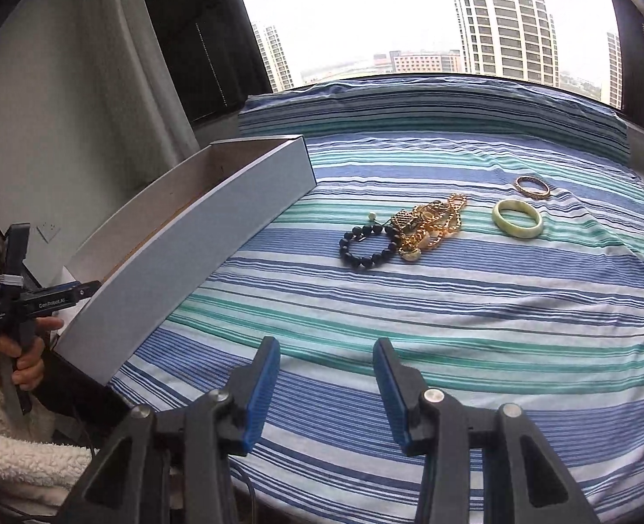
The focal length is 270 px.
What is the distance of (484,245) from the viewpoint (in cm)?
27.9

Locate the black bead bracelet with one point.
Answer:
(369, 247)

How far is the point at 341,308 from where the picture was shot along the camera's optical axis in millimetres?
267

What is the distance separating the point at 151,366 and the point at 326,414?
0.712ft

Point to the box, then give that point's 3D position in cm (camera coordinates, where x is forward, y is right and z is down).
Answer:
[188,248], at (32.6, -17.5, -1.9)

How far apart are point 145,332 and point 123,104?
948 mm

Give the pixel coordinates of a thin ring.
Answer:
(533, 186)

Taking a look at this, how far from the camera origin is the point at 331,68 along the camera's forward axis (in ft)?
2.35

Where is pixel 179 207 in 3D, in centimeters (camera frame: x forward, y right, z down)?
(57.1, -33.8, -13.0)

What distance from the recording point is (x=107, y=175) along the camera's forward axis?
826 mm

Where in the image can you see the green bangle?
[518,218]

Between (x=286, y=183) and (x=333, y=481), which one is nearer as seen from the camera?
(x=333, y=481)

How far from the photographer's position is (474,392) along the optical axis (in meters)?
0.17

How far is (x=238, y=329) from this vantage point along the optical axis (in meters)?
0.28

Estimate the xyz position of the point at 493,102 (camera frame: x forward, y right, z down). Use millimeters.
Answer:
(468, 407, -387)

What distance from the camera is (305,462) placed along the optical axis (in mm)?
163

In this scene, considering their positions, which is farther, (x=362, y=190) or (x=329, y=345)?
(x=362, y=190)

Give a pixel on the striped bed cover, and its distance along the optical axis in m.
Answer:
(461,318), 0.222 m

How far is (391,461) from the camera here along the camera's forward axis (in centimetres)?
15.0

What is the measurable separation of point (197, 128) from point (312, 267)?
0.88 meters

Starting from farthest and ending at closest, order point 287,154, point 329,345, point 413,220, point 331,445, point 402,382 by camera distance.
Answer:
point 287,154
point 413,220
point 329,345
point 331,445
point 402,382

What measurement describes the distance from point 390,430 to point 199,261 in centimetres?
30.7
